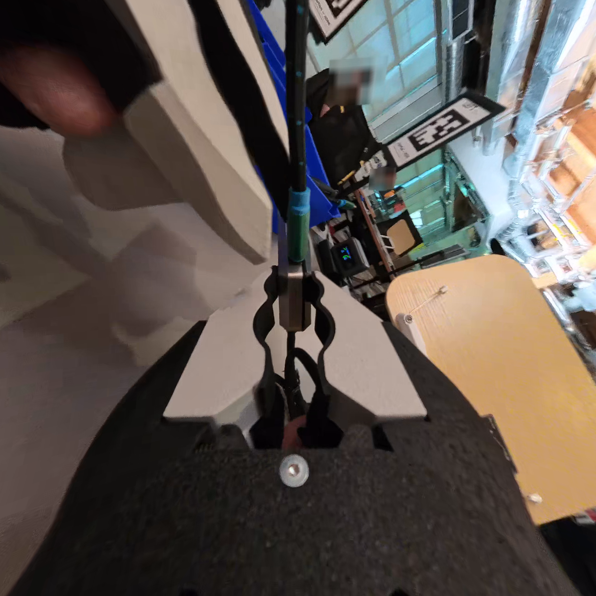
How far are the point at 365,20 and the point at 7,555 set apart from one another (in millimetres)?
6265

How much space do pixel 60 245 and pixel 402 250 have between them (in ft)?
9.367

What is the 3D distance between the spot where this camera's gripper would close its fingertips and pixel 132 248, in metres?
0.127

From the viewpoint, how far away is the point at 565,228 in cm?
396.6

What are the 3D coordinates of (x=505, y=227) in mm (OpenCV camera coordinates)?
(4064, -1387, 4890)

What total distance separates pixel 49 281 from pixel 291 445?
205 mm

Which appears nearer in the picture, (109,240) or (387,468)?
(387,468)

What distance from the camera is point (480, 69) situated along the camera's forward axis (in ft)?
13.943

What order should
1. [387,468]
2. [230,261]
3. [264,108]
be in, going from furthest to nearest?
[230,261]
[264,108]
[387,468]

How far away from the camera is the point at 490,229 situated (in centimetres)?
488.4

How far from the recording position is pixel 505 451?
32.0cm

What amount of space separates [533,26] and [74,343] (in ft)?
16.032

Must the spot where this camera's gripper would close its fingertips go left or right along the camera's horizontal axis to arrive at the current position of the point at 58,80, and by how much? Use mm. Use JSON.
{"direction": "left", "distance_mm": 53}

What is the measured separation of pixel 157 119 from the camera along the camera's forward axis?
5.7cm

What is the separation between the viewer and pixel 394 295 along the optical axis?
0.394 metres

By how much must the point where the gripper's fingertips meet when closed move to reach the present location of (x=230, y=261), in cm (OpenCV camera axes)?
(-7.5, -2.5, 12.6)

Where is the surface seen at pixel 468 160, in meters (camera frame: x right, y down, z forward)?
(3.327, -2.690, 4.887)

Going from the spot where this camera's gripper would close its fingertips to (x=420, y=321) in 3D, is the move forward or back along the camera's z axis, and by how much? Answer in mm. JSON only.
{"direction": "forward", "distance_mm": 226}

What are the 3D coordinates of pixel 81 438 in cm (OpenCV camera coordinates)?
(-10.5, 6.8, 12.1)

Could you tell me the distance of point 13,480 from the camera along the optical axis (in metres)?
0.100

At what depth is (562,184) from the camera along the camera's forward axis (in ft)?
13.451

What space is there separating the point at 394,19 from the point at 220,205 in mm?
6409

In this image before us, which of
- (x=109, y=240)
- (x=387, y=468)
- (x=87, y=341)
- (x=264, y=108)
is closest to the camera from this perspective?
(x=387, y=468)

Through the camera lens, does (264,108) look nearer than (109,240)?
Yes

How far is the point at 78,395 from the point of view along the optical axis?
0.126m

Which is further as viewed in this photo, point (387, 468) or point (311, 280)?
point (311, 280)

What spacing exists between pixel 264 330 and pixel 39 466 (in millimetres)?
113
